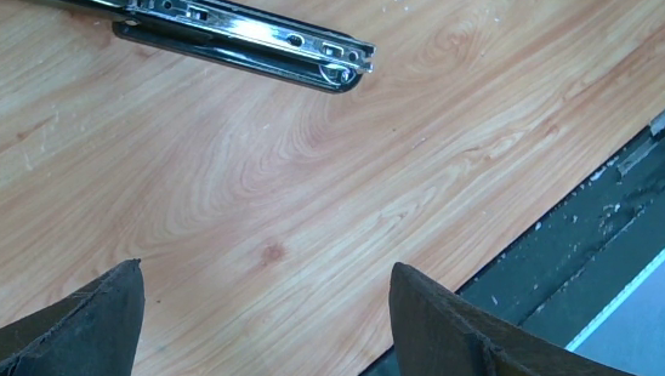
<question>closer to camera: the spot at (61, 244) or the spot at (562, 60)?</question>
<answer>The spot at (61, 244), I think.</answer>
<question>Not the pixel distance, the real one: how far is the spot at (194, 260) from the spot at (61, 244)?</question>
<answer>Roughly 3.0 inches.</answer>
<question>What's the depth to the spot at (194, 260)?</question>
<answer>I'd say 11.9 inches.</answer>
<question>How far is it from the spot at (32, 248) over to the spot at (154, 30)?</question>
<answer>approx 5.1 inches</answer>
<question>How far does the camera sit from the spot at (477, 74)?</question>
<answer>Roughly 15.8 inches from the viewpoint.</answer>
